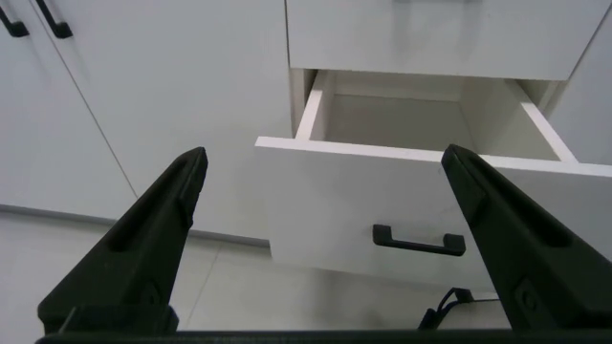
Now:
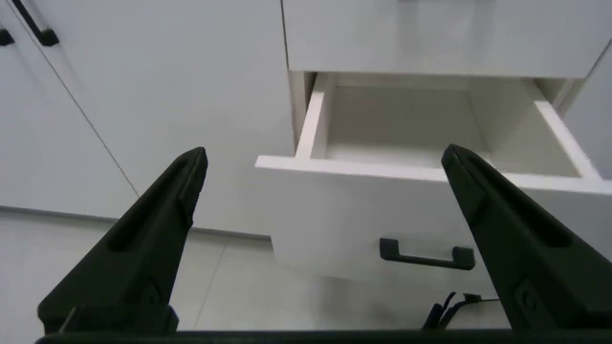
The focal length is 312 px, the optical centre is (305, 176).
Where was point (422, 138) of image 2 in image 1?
[416, 142]
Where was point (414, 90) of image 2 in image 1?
[409, 99]
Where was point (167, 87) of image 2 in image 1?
[172, 82]
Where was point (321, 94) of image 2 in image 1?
[320, 92]
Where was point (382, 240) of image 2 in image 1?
[375, 226]
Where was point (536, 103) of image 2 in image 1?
[523, 105]
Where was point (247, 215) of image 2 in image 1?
[243, 215]
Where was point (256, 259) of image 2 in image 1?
[250, 263]
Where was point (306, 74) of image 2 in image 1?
[306, 73]
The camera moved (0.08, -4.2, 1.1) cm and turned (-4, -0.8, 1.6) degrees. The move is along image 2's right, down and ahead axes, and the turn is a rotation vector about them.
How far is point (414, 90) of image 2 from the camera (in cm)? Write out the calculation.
In image 1: (409, 99)
Lens distortion: small
Without the rotation = (409, 99) rotated by (4, 0.8, -1.6) degrees = (413, 72)
Parallax in y = 72 − 90 = -18 px
Pixels from centre = 72 − 176 = -104 px
Depth = (focal length × move down − pixels from centre × move ahead) / parallax = (312 × (-4.2) − (-104) × 1.1) / (-18) = (-1310.4 − (-114.4)) / (-18) = -1196 / (-18) = 66.4 cm
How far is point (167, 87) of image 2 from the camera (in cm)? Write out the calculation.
In image 1: (172, 82)
Lens distortion: small
Without the rotation = (172, 82) rotated by (4, 0.8, -1.6) degrees = (171, 62)
Parallax in y = 62 − 87 = -25 px
Pixels from centre = 62 − 176 = -114 px
Depth = (focal length × move down − pixels from centre × move ahead) / parallax = (312 × (-4.2) − (-114) × 1.1) / (-25) = (-1310.4 − (-125.4)) / (-25) = -1185 / (-25) = 47.4 cm
